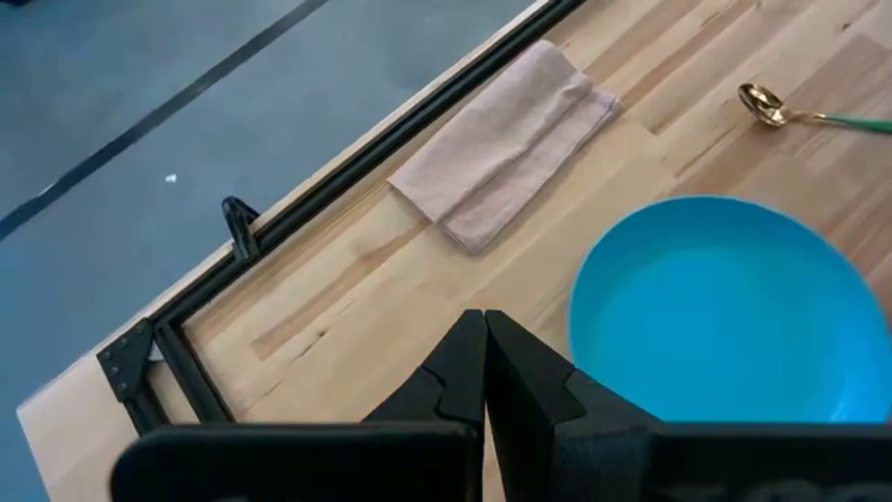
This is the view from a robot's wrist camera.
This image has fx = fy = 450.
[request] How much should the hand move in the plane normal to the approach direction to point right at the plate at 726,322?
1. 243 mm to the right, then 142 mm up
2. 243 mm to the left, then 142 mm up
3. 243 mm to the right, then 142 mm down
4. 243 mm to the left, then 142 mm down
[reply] 3.
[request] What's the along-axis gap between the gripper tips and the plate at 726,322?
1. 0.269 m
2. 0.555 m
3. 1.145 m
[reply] 1.
